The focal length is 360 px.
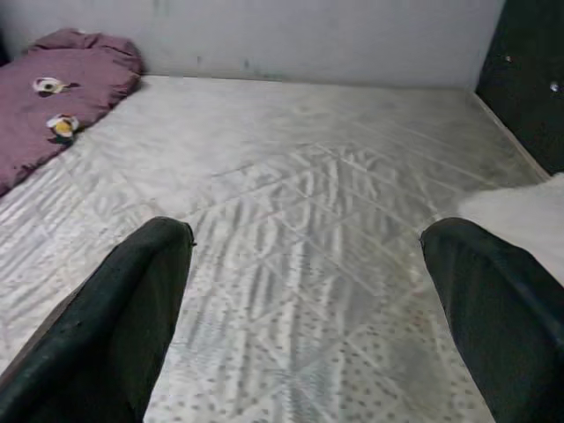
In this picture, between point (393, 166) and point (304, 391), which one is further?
point (393, 166)

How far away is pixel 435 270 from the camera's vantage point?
99 mm

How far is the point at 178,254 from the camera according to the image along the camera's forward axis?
9.0 centimetres

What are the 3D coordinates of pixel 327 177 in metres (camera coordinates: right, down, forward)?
(0.107, -0.072, 0.843)

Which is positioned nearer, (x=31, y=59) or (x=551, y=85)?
(x=551, y=85)

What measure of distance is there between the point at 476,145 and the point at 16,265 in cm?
107.1

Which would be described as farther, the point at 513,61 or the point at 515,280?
the point at 513,61

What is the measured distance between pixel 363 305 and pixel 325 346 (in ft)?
0.317

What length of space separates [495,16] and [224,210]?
106.6cm

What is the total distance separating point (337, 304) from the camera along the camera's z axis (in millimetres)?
564

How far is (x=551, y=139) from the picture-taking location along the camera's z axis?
84.8 cm

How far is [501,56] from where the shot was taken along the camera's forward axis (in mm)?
1090

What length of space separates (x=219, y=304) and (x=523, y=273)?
0.529m

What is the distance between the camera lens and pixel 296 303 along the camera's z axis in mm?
564

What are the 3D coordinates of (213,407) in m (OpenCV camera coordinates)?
(-0.083, 0.245, 0.443)

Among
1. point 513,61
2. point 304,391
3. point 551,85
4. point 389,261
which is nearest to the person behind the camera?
point 304,391

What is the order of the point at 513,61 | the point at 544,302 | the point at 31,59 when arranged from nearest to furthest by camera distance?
the point at 544,302
the point at 513,61
the point at 31,59

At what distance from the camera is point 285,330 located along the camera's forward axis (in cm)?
52.6

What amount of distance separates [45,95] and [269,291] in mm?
1044

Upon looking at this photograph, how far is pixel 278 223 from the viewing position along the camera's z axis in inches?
28.10

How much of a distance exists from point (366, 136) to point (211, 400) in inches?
30.55

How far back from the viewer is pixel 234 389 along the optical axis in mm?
459

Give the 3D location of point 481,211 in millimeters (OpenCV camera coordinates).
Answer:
(335, 5, 602)
